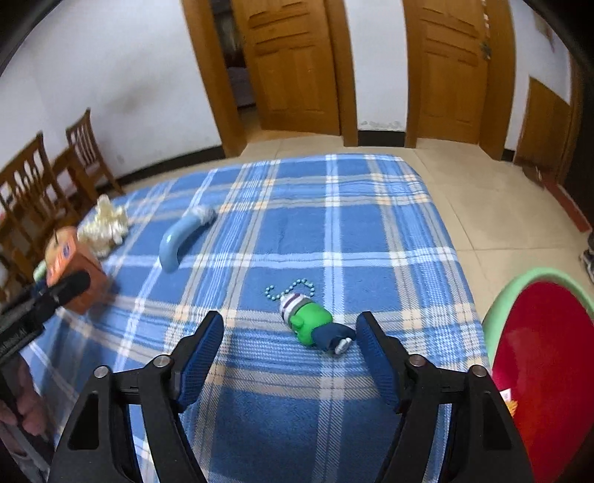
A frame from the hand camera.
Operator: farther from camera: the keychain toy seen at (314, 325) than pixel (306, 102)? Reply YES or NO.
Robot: NO
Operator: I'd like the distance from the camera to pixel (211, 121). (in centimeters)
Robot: 139.1
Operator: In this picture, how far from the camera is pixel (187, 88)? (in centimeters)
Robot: 117.5
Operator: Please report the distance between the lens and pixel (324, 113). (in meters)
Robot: 1.513
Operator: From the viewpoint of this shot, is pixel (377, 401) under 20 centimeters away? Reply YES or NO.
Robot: YES
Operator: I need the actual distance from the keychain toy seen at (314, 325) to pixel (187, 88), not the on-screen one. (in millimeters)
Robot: 1761
